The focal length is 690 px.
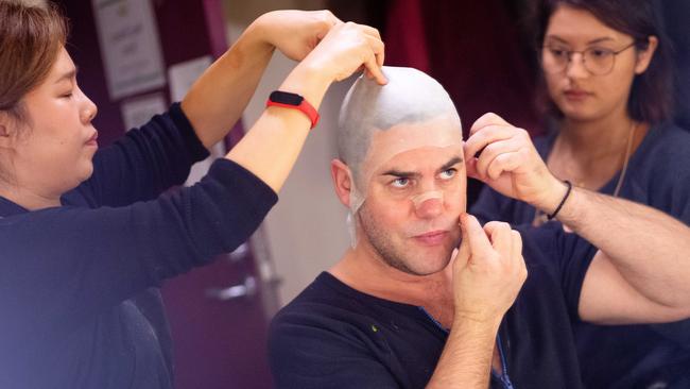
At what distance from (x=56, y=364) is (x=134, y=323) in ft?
0.51

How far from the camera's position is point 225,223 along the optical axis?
2.83 feet

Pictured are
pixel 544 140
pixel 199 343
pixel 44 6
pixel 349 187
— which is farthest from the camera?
pixel 199 343

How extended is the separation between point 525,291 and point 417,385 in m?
0.29

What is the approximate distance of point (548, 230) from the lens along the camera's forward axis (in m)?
1.36

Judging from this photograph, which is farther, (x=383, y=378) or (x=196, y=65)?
(x=196, y=65)

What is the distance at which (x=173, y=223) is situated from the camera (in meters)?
0.86

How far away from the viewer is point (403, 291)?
1.20 meters

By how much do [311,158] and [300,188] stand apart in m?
0.11

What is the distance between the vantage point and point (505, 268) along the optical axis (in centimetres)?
105

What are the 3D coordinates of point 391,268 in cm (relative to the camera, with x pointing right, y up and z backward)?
(8, -13, -120)

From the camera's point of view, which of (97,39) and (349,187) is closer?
(349,187)

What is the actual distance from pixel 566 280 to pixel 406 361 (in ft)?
1.23

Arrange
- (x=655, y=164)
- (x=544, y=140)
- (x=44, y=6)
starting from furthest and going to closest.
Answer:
(x=544, y=140), (x=655, y=164), (x=44, y=6)

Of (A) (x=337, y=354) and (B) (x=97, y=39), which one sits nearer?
(A) (x=337, y=354)

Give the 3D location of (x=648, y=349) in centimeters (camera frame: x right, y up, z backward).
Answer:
(61, -31, -139)

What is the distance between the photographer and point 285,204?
2.29m

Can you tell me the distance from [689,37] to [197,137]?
1.21m

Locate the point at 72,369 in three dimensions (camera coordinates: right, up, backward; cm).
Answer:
(-38, -24, -95)

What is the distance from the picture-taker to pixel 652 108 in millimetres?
1576

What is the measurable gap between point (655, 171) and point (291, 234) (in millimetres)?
1213

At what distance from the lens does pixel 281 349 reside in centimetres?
110

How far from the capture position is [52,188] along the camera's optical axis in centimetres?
99
